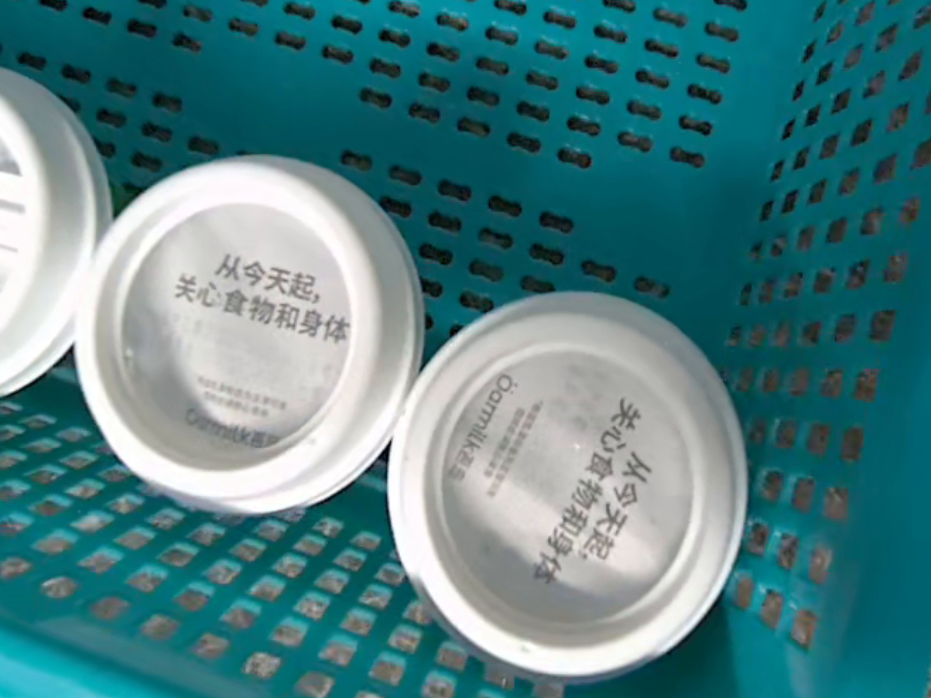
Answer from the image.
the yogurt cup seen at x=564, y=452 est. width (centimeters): 6.8
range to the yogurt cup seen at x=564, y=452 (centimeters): 18.7
